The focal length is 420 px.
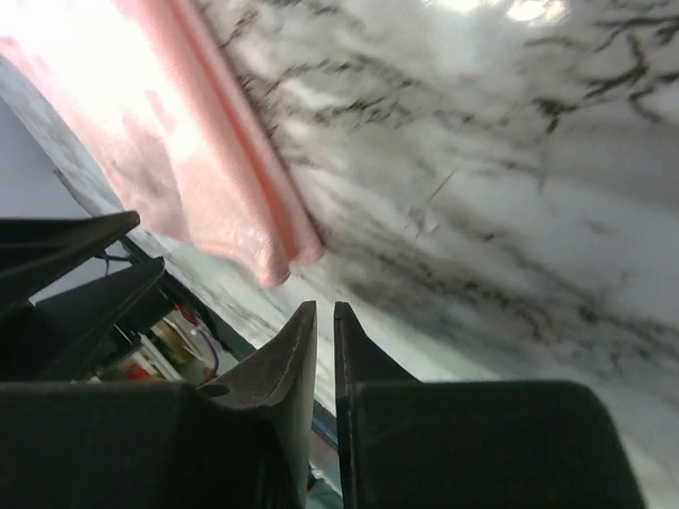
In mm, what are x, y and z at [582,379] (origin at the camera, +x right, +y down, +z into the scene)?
(56, 29, 97)

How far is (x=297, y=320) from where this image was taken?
0.431 ft

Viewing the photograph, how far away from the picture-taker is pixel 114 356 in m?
0.476

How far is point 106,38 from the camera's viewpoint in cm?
16.1

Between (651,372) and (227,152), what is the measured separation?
0.114m

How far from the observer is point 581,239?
7.2cm

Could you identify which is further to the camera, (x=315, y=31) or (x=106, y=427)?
(x=315, y=31)

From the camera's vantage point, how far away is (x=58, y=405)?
0.109ft

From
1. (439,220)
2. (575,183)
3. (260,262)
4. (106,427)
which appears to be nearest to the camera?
(106,427)

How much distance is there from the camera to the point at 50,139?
45.1 centimetres

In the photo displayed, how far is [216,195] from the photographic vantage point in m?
0.142

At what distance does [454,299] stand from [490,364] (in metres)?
0.025

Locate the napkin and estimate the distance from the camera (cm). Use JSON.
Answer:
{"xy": [203, 159], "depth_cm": 13.3}

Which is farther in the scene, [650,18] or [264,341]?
[264,341]

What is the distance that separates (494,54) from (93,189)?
0.503 meters

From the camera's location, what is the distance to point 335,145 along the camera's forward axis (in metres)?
0.104

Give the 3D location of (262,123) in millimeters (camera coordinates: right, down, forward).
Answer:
(-23, -39, 121)

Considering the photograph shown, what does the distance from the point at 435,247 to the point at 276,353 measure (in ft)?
0.153
